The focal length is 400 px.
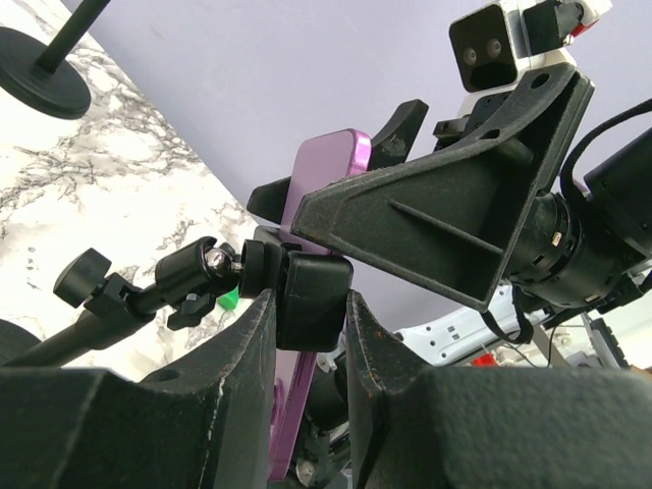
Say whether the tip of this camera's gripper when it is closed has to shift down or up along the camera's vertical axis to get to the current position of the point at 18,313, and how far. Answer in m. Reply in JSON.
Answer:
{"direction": "down", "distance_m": 0.028}

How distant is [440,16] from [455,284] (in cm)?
56.3

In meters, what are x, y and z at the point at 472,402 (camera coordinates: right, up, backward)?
(0.011, -0.012, -0.032)

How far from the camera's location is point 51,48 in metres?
0.429

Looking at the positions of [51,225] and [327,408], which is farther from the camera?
[327,408]

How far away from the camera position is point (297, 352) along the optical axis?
150 mm

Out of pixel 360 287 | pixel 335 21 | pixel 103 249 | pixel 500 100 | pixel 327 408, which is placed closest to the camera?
pixel 500 100

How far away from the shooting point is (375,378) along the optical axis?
7.1cm

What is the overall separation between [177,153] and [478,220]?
1.836ft

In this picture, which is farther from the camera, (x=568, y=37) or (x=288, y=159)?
(x=288, y=159)

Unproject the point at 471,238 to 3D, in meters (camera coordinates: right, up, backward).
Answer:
(0.054, 0.004, -0.151)

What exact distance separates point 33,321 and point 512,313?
479mm

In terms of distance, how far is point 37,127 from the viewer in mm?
410

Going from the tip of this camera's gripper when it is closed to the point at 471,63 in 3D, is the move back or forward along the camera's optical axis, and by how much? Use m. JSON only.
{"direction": "forward", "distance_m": 0.075}

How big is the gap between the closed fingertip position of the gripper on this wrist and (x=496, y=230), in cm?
7.7

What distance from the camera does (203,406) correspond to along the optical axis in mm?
56

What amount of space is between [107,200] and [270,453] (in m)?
0.379

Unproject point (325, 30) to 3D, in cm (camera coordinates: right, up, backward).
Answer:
(-0.6, 33.3, -60.2)

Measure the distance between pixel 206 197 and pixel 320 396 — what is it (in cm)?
34.1

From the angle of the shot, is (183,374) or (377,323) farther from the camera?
(377,323)

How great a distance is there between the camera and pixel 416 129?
238 millimetres

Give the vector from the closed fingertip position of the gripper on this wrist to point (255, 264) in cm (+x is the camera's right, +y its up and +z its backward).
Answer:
(-2.4, 1.3, -1.4)

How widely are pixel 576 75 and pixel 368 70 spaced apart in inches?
20.42

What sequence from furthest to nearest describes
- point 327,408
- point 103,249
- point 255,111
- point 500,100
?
point 255,111, point 327,408, point 103,249, point 500,100

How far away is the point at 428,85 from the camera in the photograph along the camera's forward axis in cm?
62.0

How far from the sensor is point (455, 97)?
2.041 ft

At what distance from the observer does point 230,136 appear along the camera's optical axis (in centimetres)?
67.6
